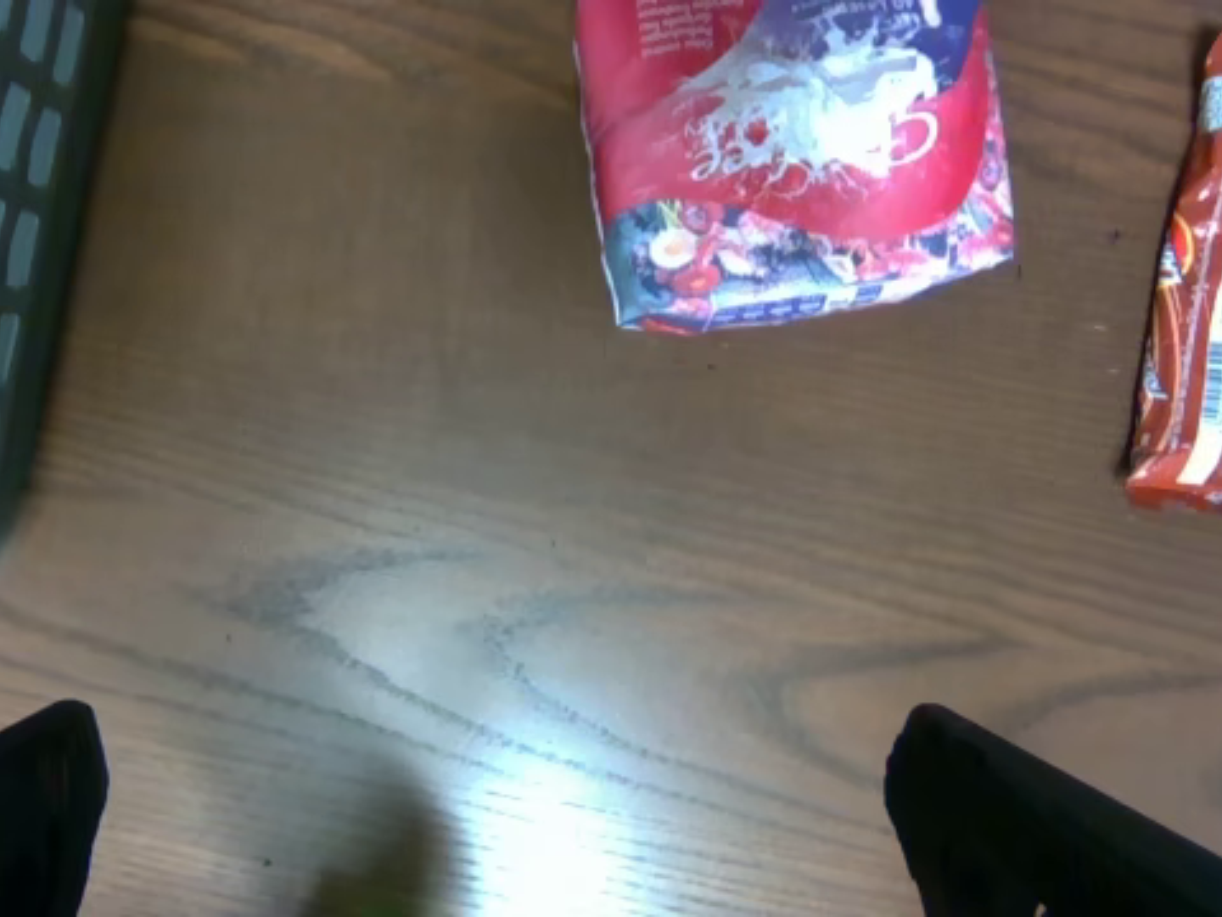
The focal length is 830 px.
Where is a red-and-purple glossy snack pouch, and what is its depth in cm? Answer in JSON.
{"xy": [798, 128], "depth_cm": 26.2}
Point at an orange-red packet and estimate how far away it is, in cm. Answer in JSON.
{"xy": [1210, 454], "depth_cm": 31.2}
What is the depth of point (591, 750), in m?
0.342
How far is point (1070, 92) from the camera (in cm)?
31.5
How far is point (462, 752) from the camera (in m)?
0.345
